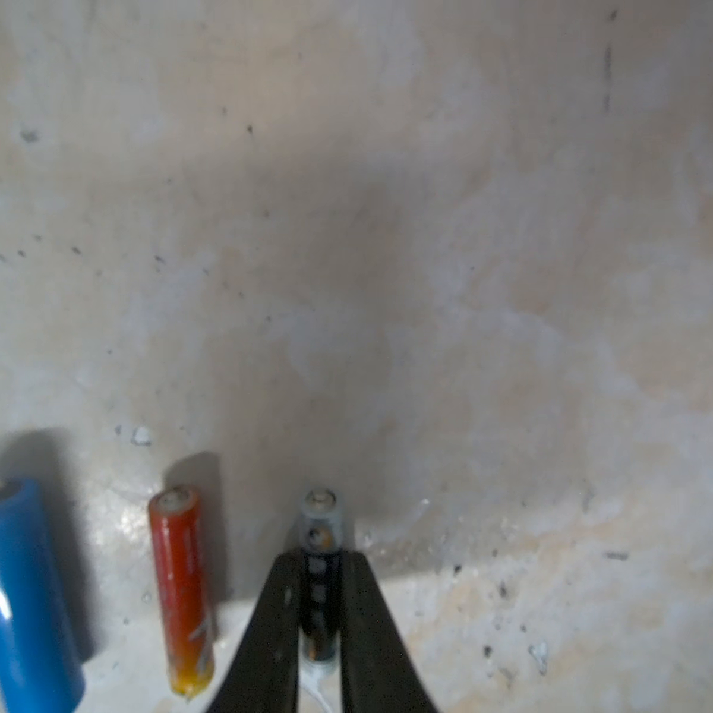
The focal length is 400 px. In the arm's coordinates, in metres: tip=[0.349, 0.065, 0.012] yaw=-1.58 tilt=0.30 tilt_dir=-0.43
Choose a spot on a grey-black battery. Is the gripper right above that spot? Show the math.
Grey-black battery: at (319, 524)
Where the gripper would land: (303, 578)
Error right in the image ≈ 0.003 m
Error up in the image ≈ 0.016 m
Image right, in the arm's axes = (cos(yaw), sin(yaw)) = (cos(-1.58), sin(-1.58)) = (-0.009, -1.000)
Image up, in the arm's axes = (-sin(yaw), cos(yaw)) = (1.000, -0.009)
Move = error right · image right + error up · image up = 0.003 · (-0.009, -1.000) + 0.016 · (1.000, -0.009) = (0.016, -0.003) m
New position = tip + move = (0.349, 0.065) + (0.016, -0.003) = (0.365, 0.062) m
Length of the move = √(0.016² + (-0.003)²) = 0.016 m
Lined up (within 0.02 m)? 0.016 < 0.02, so yes
